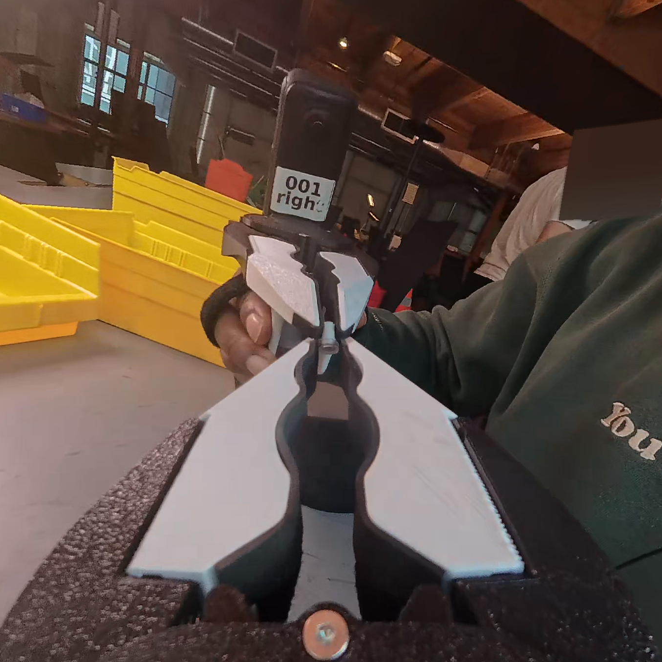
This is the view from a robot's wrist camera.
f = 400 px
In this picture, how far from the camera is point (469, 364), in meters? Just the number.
0.429
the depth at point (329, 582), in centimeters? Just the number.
24.4
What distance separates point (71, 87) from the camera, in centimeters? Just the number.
408.3
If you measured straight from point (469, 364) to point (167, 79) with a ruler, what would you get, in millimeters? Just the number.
5289
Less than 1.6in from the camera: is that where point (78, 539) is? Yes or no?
No.
